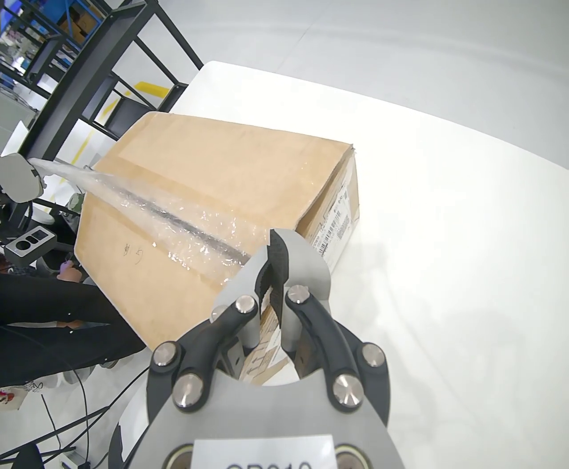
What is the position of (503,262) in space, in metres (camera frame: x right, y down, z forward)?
(0.260, 0.030, 0.229)

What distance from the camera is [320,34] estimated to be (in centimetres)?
120.5

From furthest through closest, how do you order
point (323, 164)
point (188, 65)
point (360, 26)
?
point (188, 65) > point (360, 26) > point (323, 164)

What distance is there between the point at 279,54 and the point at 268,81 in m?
1.149

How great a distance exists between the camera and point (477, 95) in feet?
2.652

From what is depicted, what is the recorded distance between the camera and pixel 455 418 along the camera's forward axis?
21.5 cm

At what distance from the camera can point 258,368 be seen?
184 millimetres

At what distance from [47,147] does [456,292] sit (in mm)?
914

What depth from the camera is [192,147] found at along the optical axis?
0.221 metres

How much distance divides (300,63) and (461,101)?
85.7 centimetres

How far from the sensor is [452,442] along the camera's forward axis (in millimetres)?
211

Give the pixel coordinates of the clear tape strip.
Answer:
[147,204]

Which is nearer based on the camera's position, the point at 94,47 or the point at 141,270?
the point at 141,270

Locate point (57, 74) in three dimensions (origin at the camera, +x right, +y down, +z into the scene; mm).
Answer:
(-2531, -1877, 2180)

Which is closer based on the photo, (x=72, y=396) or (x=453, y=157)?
(x=453, y=157)

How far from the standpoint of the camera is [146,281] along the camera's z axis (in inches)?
8.24

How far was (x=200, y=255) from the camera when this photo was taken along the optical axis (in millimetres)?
183

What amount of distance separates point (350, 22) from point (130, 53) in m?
2.364
